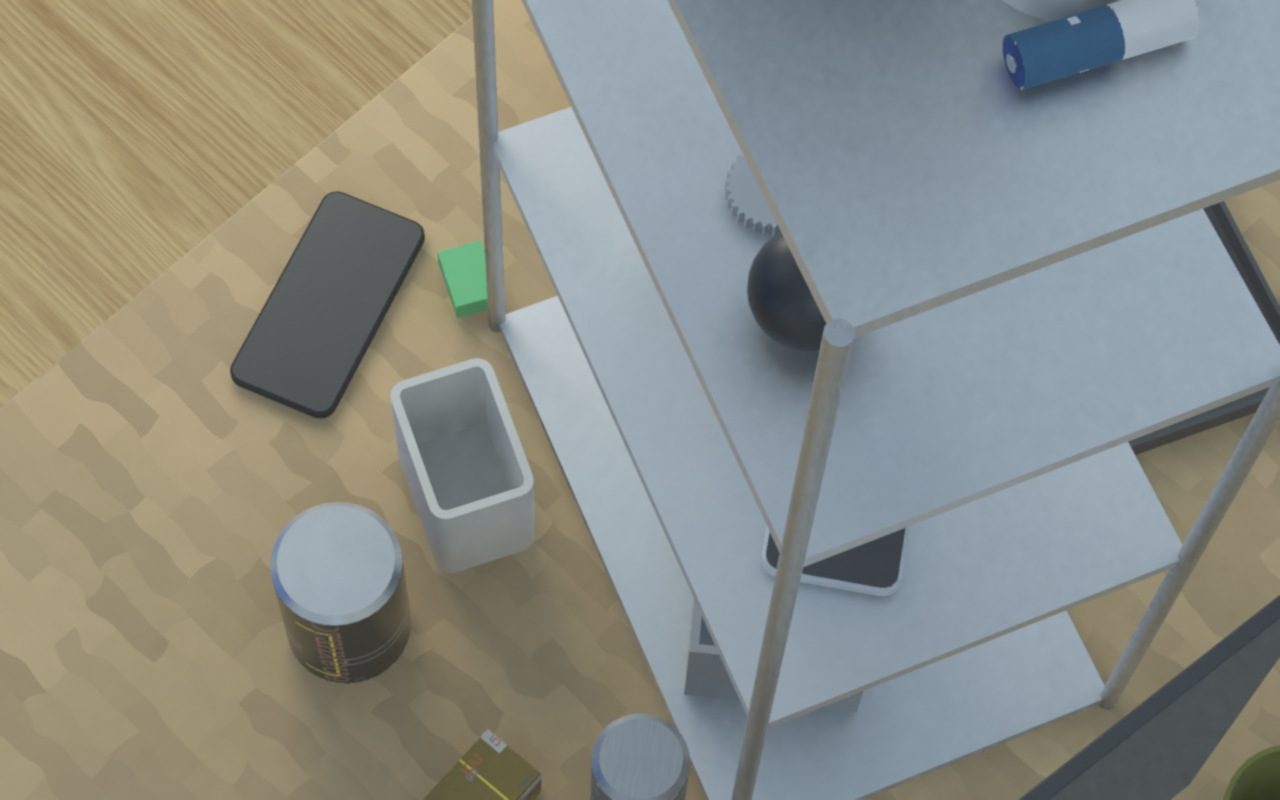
How far does the phone at column 327, row 304 lie from the point of view of this shot?
A. 3.74 m
B. 7.97 m
C. 1.75 m
=> C
How far does the block at column 465, row 277 lie from the point of view of this shot?
A. 6.23 m
B. 11.74 m
C. 3.31 m
D. 1.75 m
=> D
how far is it the bin at column 464, row 465 to the block at column 465, row 277
A. 0.18 m
B. 0.12 m
=> B
Tell me if the can at column 342, row 592 is nearer to the camera than 0.7 m.
A. No
B. Yes
=> A
I need to know if the bin at column 464, row 465 is closer than 0.8 m to the camera.
A. No
B. Yes
=> A
